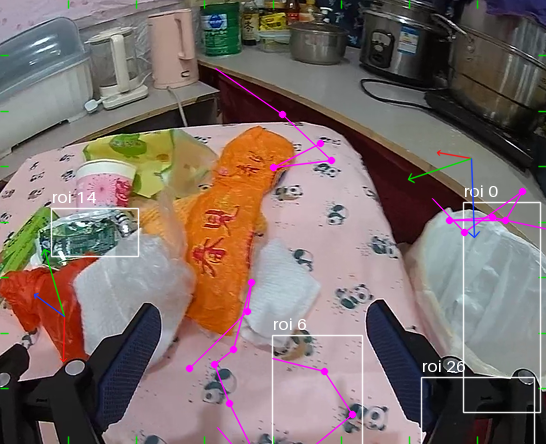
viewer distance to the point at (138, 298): 20 centimetres.
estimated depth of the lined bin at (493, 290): 34 centimetres.
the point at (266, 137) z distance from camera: 42 centimetres.
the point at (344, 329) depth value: 24 centimetres.
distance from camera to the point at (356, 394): 20 centimetres.
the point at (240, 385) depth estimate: 21 centimetres.
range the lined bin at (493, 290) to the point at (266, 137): 42 centimetres.
